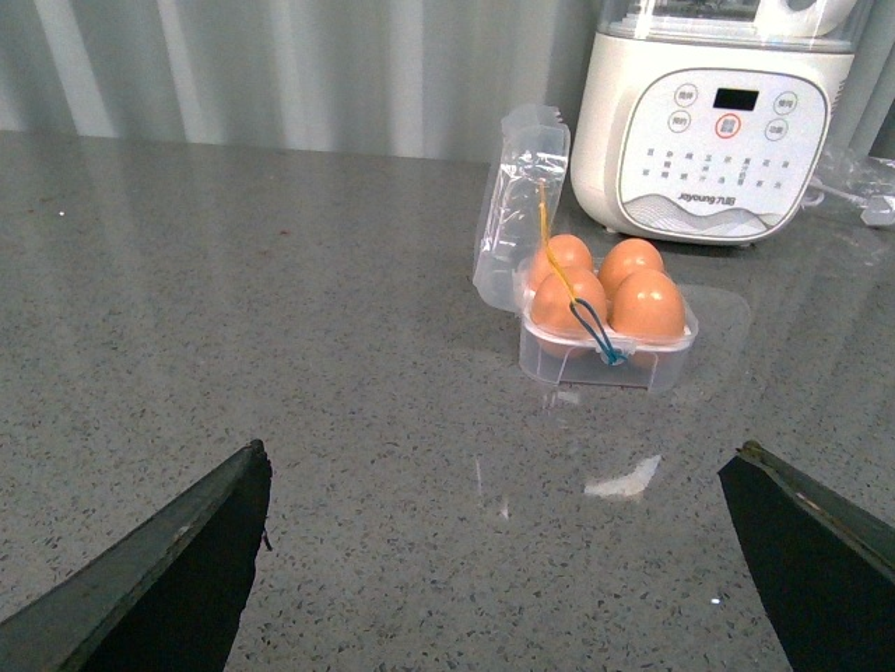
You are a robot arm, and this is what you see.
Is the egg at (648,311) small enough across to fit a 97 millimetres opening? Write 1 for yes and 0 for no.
1
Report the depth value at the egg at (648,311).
The depth is 30.6 centimetres.
